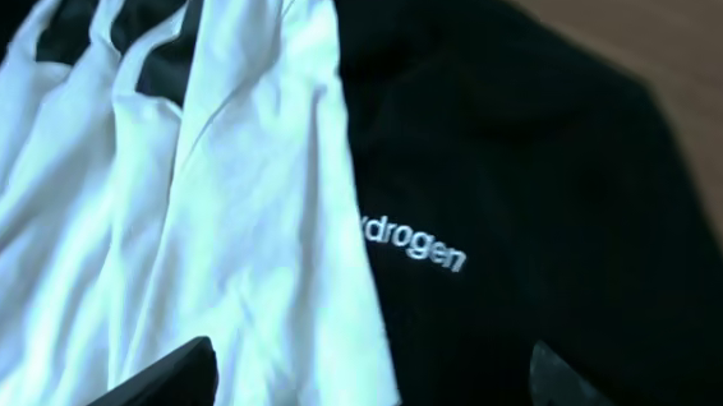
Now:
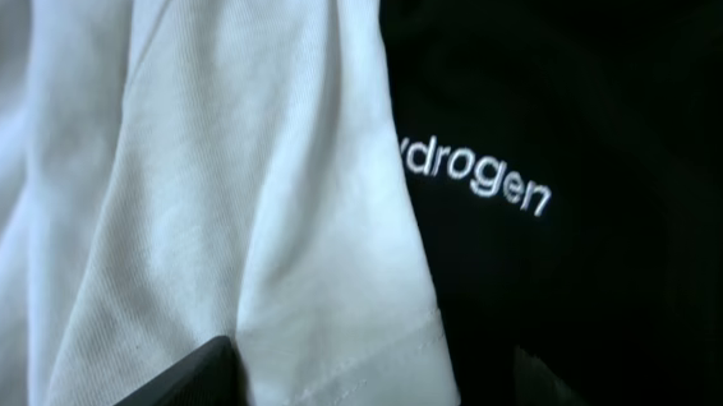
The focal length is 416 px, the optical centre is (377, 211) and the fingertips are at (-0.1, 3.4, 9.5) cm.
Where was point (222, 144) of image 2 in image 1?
[239, 226]
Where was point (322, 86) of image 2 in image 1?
[306, 180]
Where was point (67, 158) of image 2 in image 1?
[138, 237]
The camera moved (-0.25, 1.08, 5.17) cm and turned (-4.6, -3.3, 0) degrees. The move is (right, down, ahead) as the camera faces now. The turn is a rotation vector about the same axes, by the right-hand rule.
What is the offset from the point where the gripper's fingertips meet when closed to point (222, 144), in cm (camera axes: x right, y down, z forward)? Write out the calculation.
In image 1: (239, 226)
Lens distortion: small
Corrected for the turn = (239, 226) rotated by (4.6, 3.3, 0) degrees = (265, 193)
Parallax in y = 193 - 144 = 49 px
Pixels from centre = 193 - 211 = -18 px
Depth = (focal length × move down - pixels from centre × move ahead) / parallax = (416 × 1.08 - (-18) × 5.17) / 49 = (449.28 - (-93.06)) / 49 = 542.34 / 49 = 11.1 cm
Right of the camera = (x - centre x) × depth / focal length = (222 - 377) × 11.1 / 416 = -4.1 cm
Down from the camera = (y - centre y) × depth / focal length = (144 - 211) × 11.1 / 416 = -1.8 cm
Offset = (right, down, depth) - fingertips = (-4.1, -1.8, 11.1) - (-0.1, 3.4, 9.5) = (-4.0, -5.2, 1.6) cm
Would closing now pinch that exact spot? no
